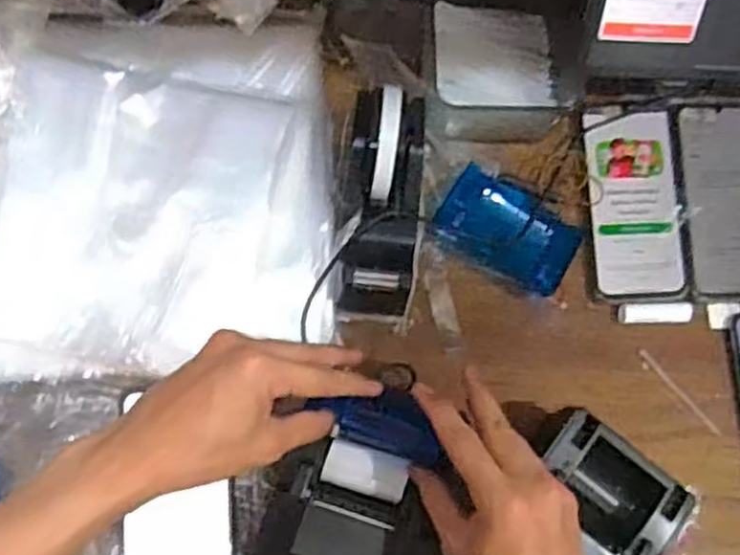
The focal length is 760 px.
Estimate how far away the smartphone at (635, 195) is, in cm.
63.2
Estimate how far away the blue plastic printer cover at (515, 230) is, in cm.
60.4
